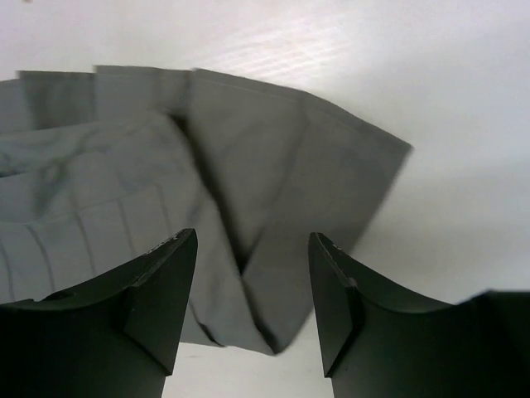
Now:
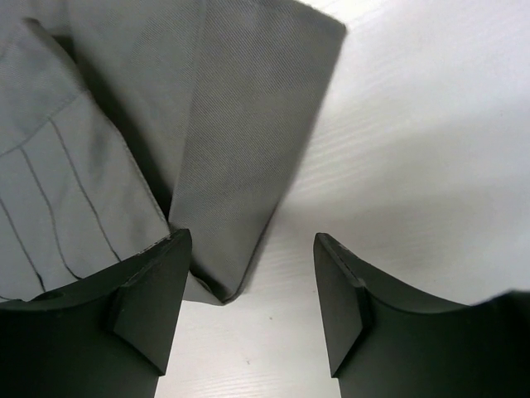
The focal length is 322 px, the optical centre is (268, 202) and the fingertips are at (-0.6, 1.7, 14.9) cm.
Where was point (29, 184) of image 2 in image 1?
[118, 231]
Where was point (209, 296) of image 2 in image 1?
[266, 347]
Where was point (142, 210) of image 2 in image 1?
[225, 270]
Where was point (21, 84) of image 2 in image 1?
[140, 155]
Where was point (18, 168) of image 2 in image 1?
[111, 216]
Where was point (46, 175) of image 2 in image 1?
[137, 227]
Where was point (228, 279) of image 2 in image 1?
[281, 333]
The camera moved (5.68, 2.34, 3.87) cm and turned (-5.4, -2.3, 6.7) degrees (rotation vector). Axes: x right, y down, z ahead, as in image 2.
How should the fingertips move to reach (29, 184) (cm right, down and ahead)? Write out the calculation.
Match in image 1: (118, 231)
Lens distortion: small
Without the rotation = (118, 231) rotated by (5.4, 2.3, -6.7) degrees = (137, 217)
Parallax in x = 137 - 29 = 108 px
Pixels from centre = 137 - 268 = -131 px
Depth = (focal length * move right - pixels from centre * move ahead) / parallax = (322 * 5.68 - (-131) * 3.87) / 108 = (1828.96 - (-506.97)) / 108 = 2335.93 / 108 = 21.6 cm
Right of the camera: about -16.5 cm
Down from the camera: about -1.3 cm
From the fingertips = (right, down, depth) - fingertips = (-16.5, -1.3, 21.6) - (-0.6, 1.7, 14.9) = (-15.9, -3.0, 6.7) cm
Between the fingers? no
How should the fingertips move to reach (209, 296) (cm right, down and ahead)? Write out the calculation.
Match in image 1: (266, 347)
Lens distortion: small
Without the rotation = (266, 347) rotated by (5.4, 2.3, -6.7) degrees = (293, 311)
Parallax in x = 293 - 209 = 84 px
Pixels from centre = 293 - 268 = 25 px
Depth = (focal length * move right - pixels from centre * move ahead) / parallax = (322 * 5.68 - 25 * 3.87) / 84 = (1828.96 - 96.75) / 84 = 1732.21 / 84 = 20.6 cm
Right of the camera = (x - centre x) * depth / focal length = (209 - 268) * 20.6 / 322 = -3.8 cm
Down from the camera = (y - centre y) * depth / focal length = (296 - 202) * 20.6 / 322 = 6.0 cm
From the fingertips = (right, down, depth) - fingertips = (-3.8, 6.0, 20.6) - (-0.6, 1.7, 14.9) = (-3.2, 4.3, 5.7) cm
Between the fingers? no
